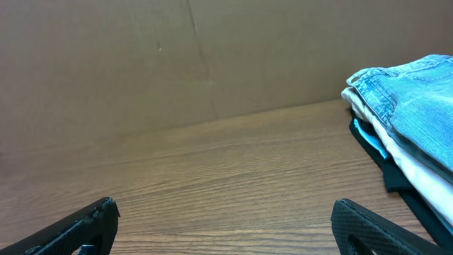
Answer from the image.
How far do the fingertips need to slide left or right to match up with the denim seen at [405, 91]? No need to be exact. Don't use digits.
Two hundred eighty millimetres to the right
